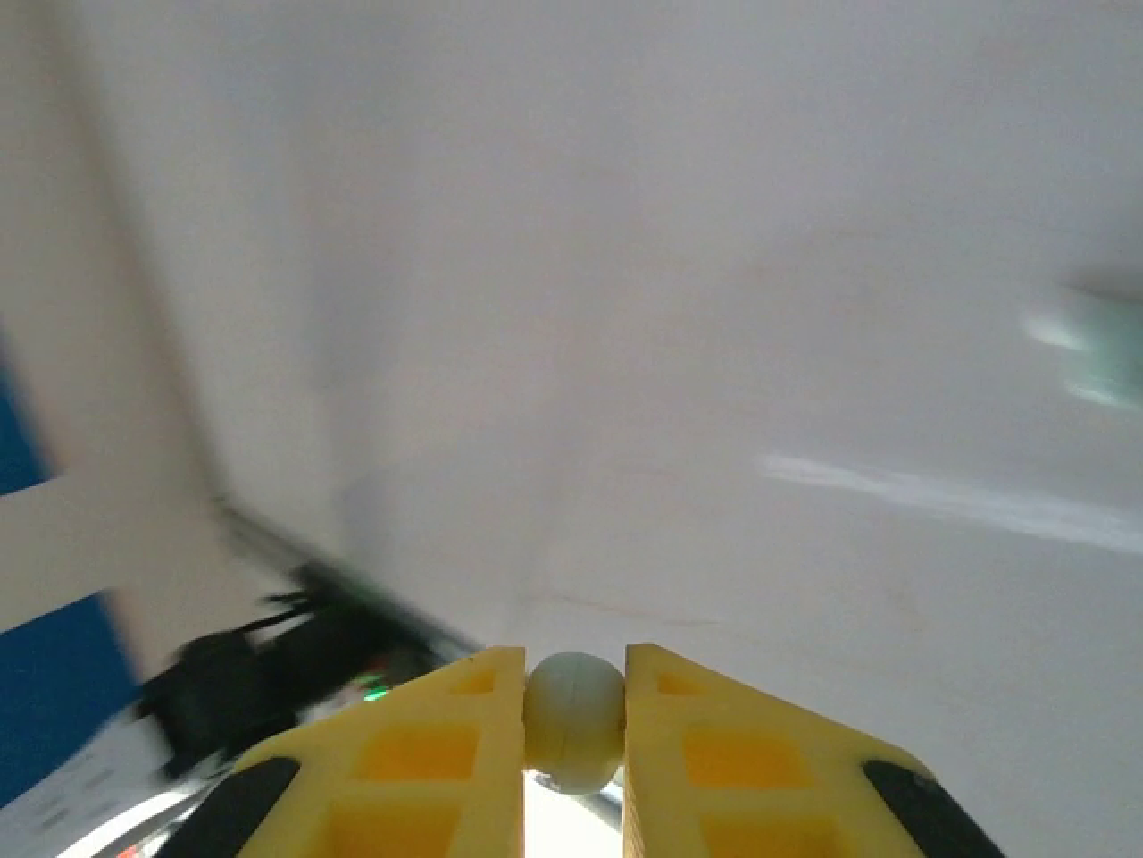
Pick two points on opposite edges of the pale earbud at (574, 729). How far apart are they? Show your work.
True span ≈ 1.7 cm
Endpoints: (574, 653), (574, 794)
Span in pixels = 794 − 653 = 141 px
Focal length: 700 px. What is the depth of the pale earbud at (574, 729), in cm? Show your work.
Depth = focal length × true span ÷ span in pixels = 700 × 1.7 ÷ 141 = 8.4 cm
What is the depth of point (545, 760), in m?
0.083
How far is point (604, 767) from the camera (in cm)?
8.4
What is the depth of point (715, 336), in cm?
22.2
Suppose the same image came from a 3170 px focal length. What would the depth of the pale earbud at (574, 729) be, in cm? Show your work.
Depth = focal length × true span ÷ span in pixels = 3170 × 1.7 ÷ 141 = 38.2 cm
